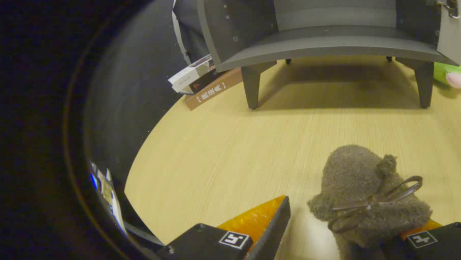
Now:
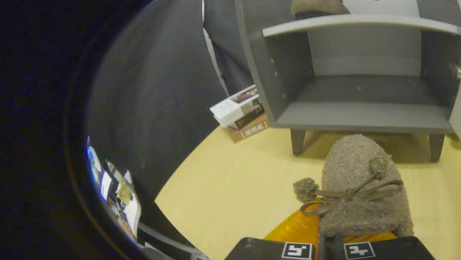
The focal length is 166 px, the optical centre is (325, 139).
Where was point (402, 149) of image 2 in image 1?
[383, 97]
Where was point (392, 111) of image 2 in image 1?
[366, 41]
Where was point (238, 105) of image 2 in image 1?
[193, 67]
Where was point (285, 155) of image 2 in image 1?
[240, 111]
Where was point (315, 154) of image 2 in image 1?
[274, 105]
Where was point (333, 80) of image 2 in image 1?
[298, 30]
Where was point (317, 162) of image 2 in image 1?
[277, 113]
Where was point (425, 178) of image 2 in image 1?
[417, 125]
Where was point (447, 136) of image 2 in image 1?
[435, 82]
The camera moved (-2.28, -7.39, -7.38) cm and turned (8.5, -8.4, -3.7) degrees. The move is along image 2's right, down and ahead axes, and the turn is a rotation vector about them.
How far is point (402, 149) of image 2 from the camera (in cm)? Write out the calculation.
In image 1: (383, 97)
Lens distortion: too large to triangulate
Depth ~ 37.1 cm
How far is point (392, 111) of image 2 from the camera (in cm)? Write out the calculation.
In image 1: (366, 41)
Lens distortion: too large to triangulate
Depth ~ 29.1 cm
